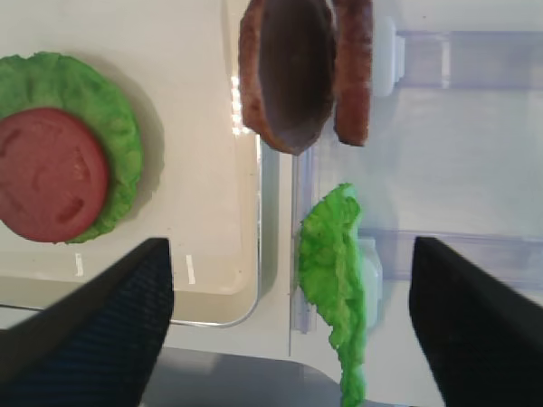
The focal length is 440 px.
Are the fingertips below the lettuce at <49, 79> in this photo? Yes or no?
yes
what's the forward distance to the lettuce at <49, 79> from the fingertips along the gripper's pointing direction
~17 centimetres
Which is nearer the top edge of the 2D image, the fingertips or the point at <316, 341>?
the fingertips
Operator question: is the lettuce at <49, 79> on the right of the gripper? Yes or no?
no
